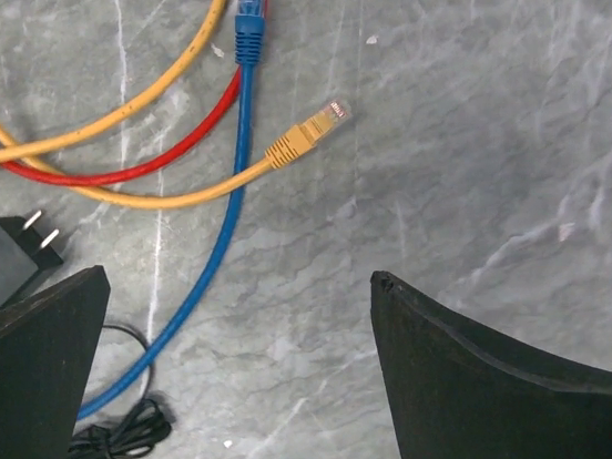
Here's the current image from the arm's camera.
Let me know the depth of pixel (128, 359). 9.7 inches
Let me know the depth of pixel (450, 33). 9.6 inches
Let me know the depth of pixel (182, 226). 9.6 inches
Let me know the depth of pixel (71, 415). 4.6 inches
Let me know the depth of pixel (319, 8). 9.4 inches
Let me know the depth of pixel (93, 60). 9.2 inches
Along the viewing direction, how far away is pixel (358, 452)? 10.0 inches
